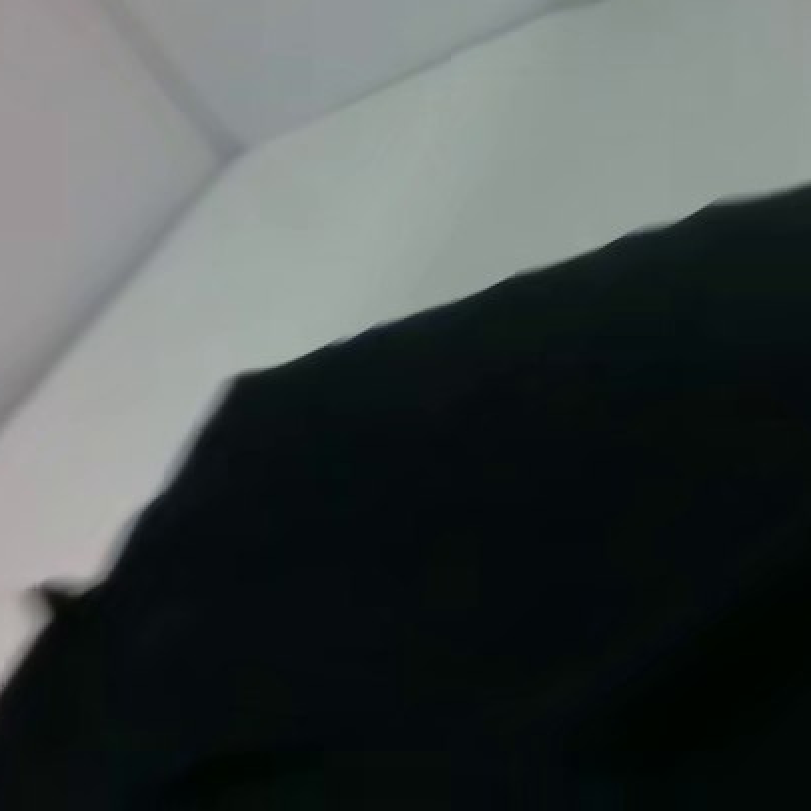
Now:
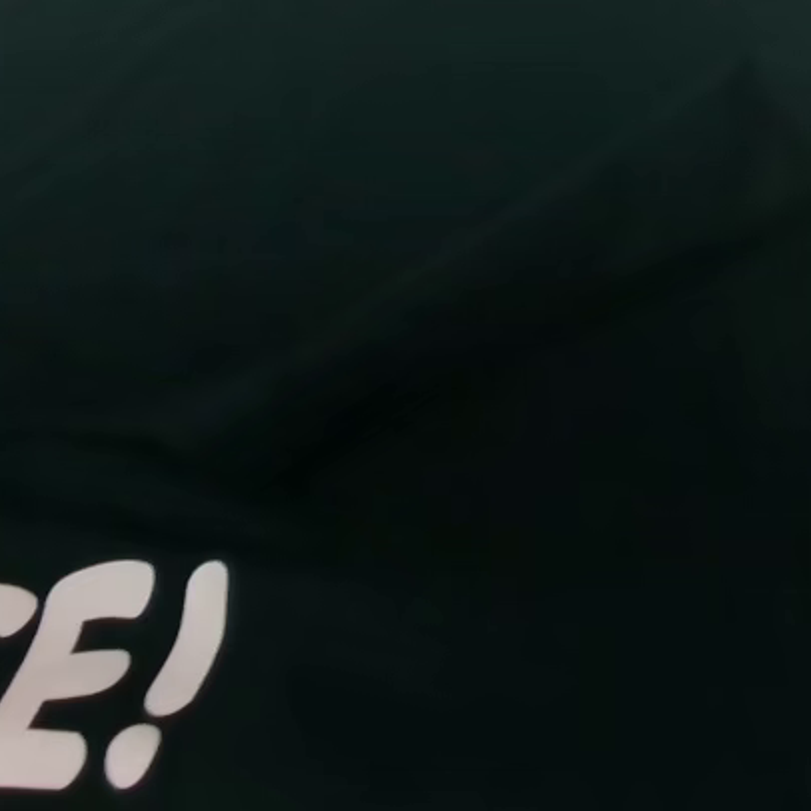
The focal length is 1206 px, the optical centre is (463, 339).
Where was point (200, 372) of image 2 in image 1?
[517, 682]
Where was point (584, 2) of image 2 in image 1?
out of view
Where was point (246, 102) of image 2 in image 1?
[539, 437]
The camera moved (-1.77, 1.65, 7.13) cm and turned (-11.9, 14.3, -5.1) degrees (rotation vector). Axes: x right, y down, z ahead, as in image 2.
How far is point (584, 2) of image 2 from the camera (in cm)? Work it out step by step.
Match in image 1: out of view, so can't triangulate
Estimated depth ≈ 40.2 cm
